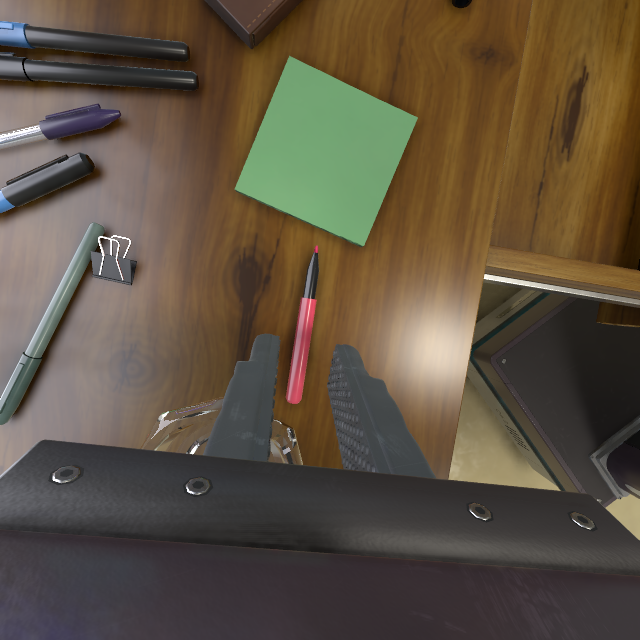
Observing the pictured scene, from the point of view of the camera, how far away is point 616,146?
341 millimetres

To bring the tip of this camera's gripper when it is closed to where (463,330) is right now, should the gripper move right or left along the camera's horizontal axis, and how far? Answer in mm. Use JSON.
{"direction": "right", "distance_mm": 96}

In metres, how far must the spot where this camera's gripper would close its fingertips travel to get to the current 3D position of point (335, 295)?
0.054

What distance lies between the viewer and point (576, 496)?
7.8cm

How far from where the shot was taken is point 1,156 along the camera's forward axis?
0.203 metres

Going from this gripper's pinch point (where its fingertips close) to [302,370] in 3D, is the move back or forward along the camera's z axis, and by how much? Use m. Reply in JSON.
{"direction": "forward", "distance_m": 0.031}

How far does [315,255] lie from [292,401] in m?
0.085

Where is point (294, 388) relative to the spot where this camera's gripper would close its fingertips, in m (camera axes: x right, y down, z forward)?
(-0.007, 0.018, 0.030)

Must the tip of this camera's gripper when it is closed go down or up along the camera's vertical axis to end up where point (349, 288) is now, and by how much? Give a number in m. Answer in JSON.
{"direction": "up", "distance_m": 0.039}

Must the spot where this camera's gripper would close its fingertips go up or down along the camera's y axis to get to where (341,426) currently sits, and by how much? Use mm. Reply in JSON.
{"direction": "down", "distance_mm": 19}

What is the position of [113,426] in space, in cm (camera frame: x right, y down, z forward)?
(-11.9, 6.2, 21.7)

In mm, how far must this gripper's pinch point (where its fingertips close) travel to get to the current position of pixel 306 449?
71

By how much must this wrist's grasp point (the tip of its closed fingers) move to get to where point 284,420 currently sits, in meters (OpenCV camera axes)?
(-0.013, 0.039, 0.040)

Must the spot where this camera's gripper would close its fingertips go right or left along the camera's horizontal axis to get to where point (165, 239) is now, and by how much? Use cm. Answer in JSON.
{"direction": "left", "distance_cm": 8.0}

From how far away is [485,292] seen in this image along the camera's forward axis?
1.016m

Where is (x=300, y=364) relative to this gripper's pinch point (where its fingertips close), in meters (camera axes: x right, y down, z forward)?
(-0.003, 0.005, 0.030)

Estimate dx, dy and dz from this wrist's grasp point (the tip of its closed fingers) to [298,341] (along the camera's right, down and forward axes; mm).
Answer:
(-4, -8, 29)

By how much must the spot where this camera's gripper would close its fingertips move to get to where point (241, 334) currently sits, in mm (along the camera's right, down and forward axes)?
(-38, -12, 35)
